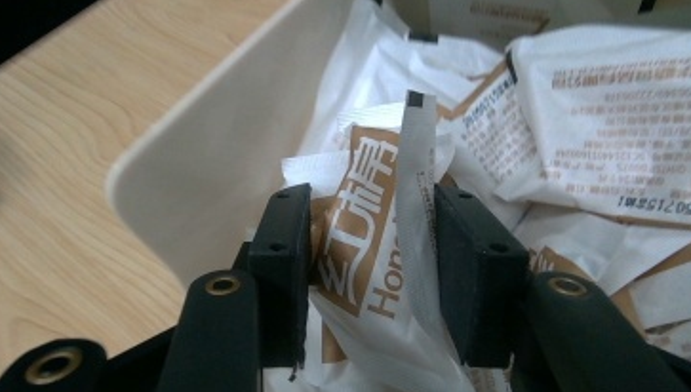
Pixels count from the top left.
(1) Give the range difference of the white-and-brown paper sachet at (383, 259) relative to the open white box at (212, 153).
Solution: roughly -2.4 cm
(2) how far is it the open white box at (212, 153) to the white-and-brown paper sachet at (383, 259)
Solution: roughly 5.3 cm
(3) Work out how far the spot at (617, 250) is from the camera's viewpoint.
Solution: roughly 9.8 cm
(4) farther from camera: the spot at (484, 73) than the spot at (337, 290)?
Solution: yes
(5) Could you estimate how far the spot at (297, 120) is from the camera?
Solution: roughly 12.5 cm
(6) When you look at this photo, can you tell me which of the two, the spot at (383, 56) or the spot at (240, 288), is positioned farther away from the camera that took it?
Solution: the spot at (383, 56)
